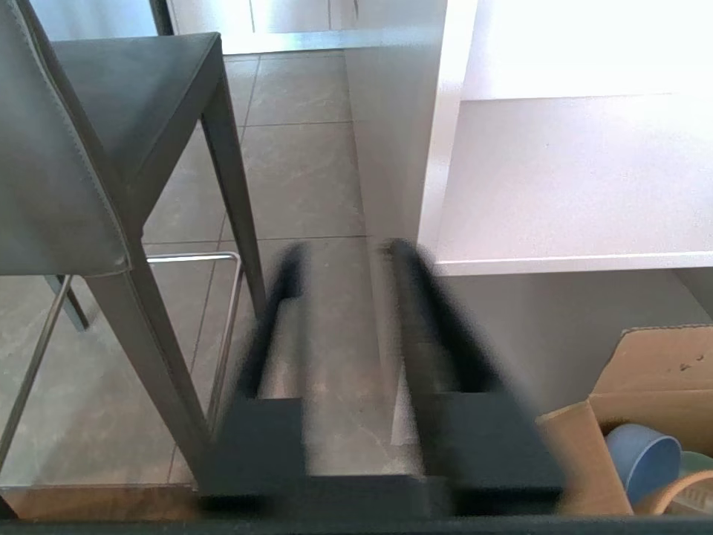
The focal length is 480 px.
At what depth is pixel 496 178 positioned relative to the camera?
0.525 metres

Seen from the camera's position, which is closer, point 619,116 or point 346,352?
point 619,116

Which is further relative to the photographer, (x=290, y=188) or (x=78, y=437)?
(x=290, y=188)

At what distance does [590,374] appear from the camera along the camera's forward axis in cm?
74.1

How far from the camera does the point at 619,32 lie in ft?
2.026

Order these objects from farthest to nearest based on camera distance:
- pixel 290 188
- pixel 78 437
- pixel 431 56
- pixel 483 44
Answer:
pixel 290 188
pixel 78 437
pixel 483 44
pixel 431 56

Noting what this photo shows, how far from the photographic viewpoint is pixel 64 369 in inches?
34.13

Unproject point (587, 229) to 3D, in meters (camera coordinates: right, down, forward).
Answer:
(0.216, -0.036, 0.468)

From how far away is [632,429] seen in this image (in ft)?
2.025

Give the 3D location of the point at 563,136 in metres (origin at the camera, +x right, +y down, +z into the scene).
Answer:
(0.243, -0.155, 0.587)

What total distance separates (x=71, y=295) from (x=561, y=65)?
914mm

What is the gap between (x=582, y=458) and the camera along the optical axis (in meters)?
0.565

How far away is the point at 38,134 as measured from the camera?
0.838 ft

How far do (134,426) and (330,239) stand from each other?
1.924ft

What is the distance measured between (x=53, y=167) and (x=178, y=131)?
0.578 ft

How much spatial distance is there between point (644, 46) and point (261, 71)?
1495mm

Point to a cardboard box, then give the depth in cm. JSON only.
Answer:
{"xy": [691, 371], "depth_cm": 57.8}

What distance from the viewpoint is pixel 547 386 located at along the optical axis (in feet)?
2.381
